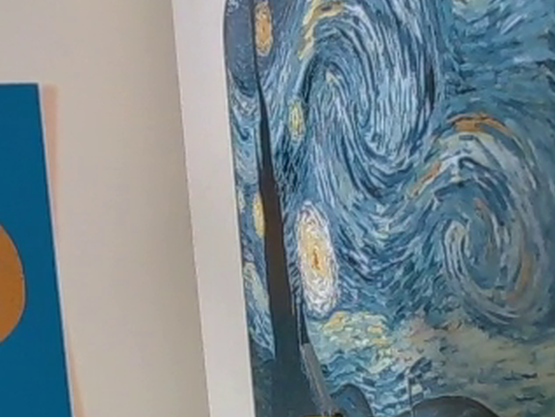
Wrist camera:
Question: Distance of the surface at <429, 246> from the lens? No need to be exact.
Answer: Looks like 11 cm.

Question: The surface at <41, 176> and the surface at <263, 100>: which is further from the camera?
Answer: The surface at <41, 176> lies farther out.

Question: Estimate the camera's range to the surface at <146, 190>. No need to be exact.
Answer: That's 76 cm.

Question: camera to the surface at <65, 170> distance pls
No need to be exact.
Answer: It's roughly 74 cm from the lens.

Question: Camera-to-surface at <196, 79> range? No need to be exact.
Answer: Depth: 60 cm.

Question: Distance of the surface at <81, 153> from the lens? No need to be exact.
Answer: The depth is 74 cm.

